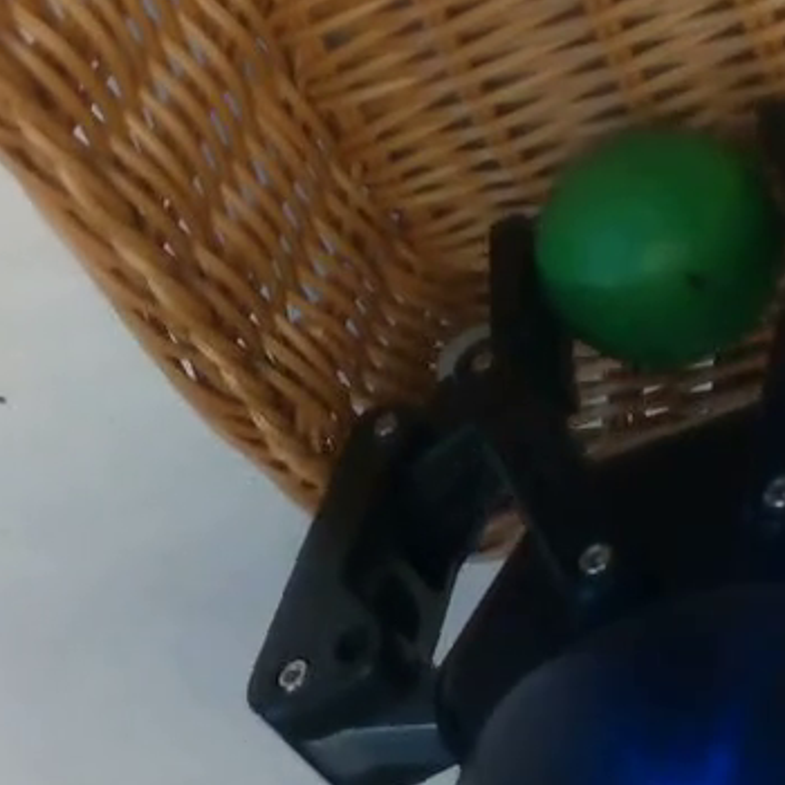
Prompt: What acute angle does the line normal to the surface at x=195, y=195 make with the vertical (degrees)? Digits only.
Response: 70

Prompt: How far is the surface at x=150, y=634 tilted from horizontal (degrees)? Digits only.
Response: 0

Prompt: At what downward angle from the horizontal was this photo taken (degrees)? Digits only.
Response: 46

